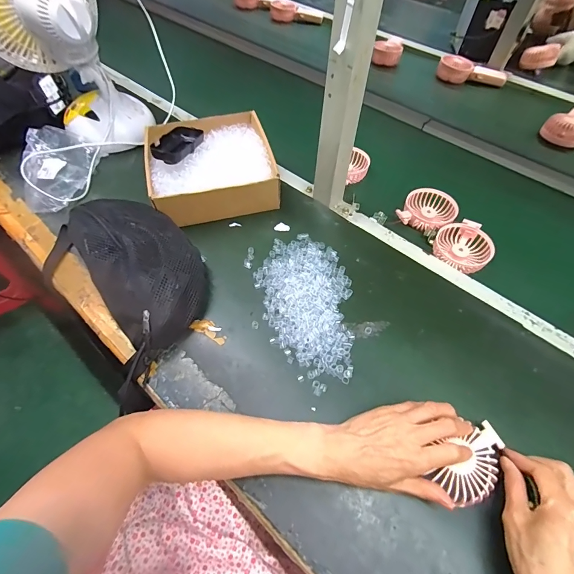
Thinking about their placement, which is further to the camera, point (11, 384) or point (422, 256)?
point (11, 384)

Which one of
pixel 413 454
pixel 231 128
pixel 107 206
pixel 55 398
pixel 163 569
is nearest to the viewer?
pixel 413 454

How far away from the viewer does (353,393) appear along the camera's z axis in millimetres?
417

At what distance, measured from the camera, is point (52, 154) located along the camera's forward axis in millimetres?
641

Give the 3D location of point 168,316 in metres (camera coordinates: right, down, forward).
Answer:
(-0.149, 0.038, 0.427)

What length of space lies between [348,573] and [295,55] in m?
1.45

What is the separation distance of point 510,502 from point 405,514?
0.334 feet

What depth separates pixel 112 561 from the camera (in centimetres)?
41.2

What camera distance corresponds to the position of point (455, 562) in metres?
0.33

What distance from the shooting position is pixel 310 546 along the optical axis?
1.113ft

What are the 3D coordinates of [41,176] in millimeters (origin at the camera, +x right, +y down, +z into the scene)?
(-442, -199, 611)

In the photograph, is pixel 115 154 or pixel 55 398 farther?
pixel 55 398

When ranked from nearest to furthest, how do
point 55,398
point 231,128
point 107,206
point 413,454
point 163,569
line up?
1. point 413,454
2. point 163,569
3. point 107,206
4. point 231,128
5. point 55,398

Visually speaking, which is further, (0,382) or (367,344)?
(0,382)

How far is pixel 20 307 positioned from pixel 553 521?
1491 millimetres

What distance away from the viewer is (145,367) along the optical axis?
16.81 inches

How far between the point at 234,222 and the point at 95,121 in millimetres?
363

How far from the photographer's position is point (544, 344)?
1.457ft

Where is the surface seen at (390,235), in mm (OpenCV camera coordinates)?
(176, -88, 574)

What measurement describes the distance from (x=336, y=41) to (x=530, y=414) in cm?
51.2

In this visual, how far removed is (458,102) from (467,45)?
0.21 meters

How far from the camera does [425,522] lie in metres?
0.35

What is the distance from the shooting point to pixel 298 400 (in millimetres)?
415
